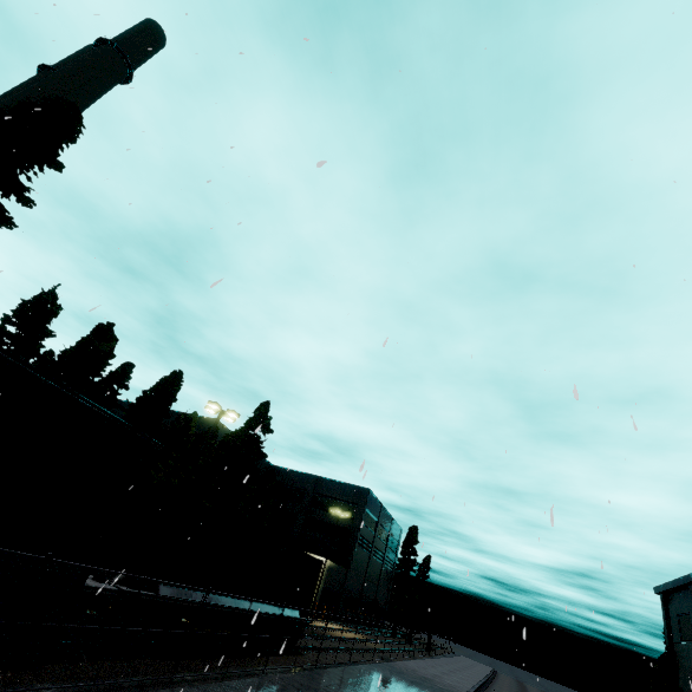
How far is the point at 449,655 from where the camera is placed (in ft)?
193

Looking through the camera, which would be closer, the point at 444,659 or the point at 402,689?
the point at 402,689

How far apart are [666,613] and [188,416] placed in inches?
2511

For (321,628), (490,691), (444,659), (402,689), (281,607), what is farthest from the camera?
(444,659)

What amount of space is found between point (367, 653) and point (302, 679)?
641 inches

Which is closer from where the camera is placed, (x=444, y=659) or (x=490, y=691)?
(x=490, y=691)

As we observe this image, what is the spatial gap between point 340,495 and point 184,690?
45.3 m

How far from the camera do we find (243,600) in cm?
1463

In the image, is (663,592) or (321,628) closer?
(321,628)

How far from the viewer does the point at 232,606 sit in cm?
1379

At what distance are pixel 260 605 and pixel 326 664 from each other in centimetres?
690

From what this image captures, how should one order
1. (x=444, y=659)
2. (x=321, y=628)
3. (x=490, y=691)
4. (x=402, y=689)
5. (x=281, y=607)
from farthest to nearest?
(x=444, y=659) > (x=490, y=691) > (x=321, y=628) > (x=402, y=689) > (x=281, y=607)

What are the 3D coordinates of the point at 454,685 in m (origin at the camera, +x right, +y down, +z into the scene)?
(7.89, 25.38, 28.41)

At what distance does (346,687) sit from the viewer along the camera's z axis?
52.1 feet

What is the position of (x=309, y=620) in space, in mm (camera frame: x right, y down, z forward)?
(-1874, 14138, 19228)

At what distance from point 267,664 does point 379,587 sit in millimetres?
51732

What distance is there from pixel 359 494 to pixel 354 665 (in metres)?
29.7

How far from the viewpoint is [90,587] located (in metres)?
8.89

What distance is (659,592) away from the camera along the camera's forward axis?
163ft

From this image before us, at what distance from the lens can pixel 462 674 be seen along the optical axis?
124 ft

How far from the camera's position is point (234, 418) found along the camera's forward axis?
957 inches

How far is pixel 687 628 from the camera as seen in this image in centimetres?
4420

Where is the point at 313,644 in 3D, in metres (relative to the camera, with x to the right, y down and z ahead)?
(-2.02, 18.28, 22.94)
